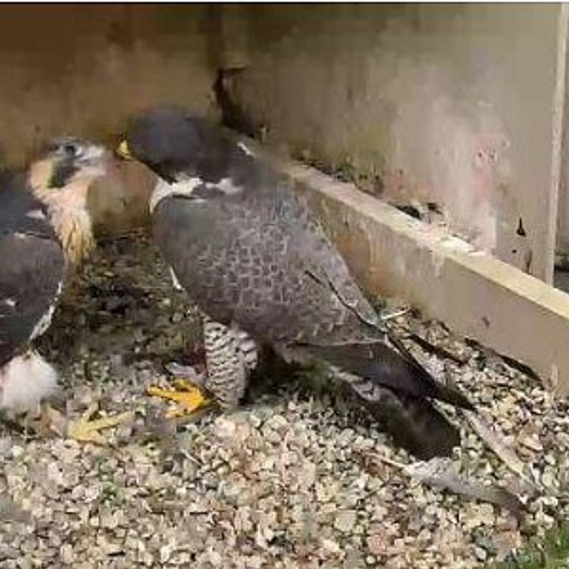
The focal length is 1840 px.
Measure how far the surface at (25,203) and the surface at (414,10) are from each other. Measure in metres. Digits only.
=> 0.5
How far apart, point to point, are the surface at (317,156) and the peregrine falcon seen at (274,283), in metres? Digits only.
=> 0.5
camera to the peregrine falcon seen at (274,283) distance pls
Measure in metres. Digits only.
=> 1.7
